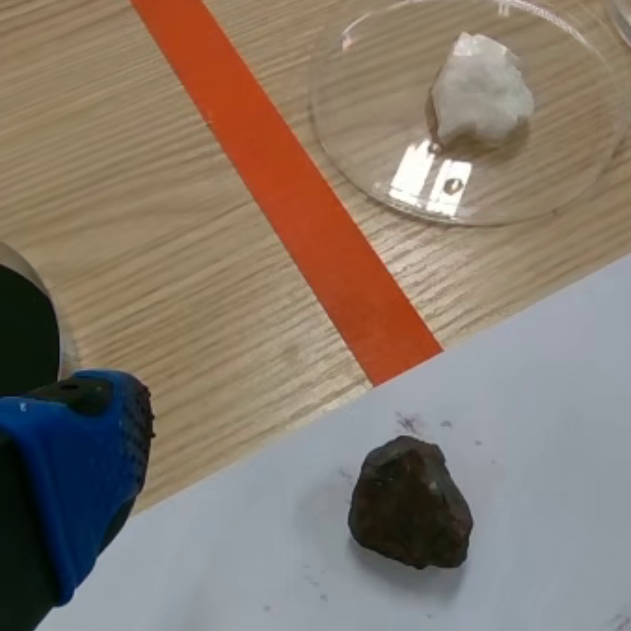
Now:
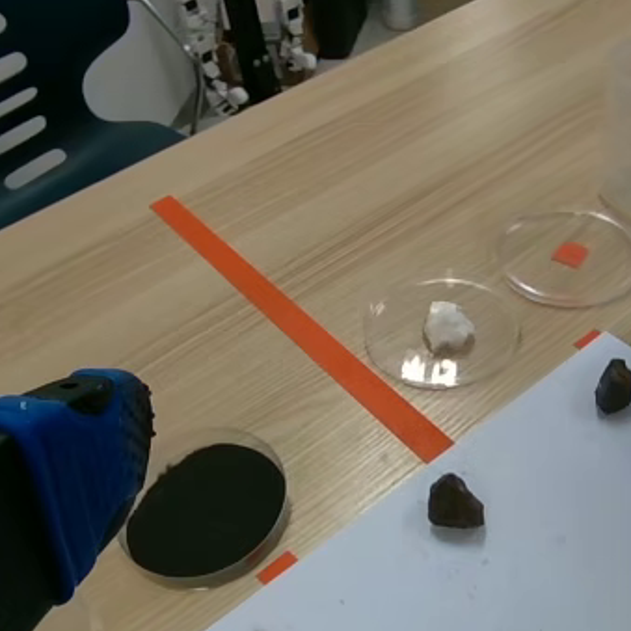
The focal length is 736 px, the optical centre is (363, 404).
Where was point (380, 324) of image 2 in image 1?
[348, 65]
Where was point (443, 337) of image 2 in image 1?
[468, 115]
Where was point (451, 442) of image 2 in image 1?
[435, 346]
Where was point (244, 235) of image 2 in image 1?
out of view
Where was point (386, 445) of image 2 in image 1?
[300, 326]
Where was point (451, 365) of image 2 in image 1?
[470, 178]
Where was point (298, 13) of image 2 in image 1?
out of view
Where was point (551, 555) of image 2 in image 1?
out of view
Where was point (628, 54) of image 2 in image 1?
out of view
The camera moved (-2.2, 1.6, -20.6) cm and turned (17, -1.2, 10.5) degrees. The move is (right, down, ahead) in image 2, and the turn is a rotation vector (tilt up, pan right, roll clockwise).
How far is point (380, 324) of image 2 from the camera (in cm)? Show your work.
Match in image 1: (348, 65)
Lens distortion: small
Corrected for the turn = (348, 65) rotated by (-17, 1.2, -10.5) degrees = (327, 309)
Disparity in x = 327 − 380 = -53 px
Pixels from centre = 327 − 363 = -36 px
Depth = (focal length × move right − pixels from centre × move ahead) / disparity = (736 × (-2.2) − (-36) × (-20.6)) / (-53) = (-1619.2 − 741.6) / (-53) = -2360.8 / (-53) = 44.5 cm
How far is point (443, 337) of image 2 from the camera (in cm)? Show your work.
Match in image 1: (468, 115)
Lens distortion: small
Corrected for the turn = (468, 115) rotated by (-17, 1.2, -10.5) degrees = (444, 331)
Disparity in y = 331 − 337 = -6 px, too small to triangulate
Depth by eye ≈ 42.1 cm
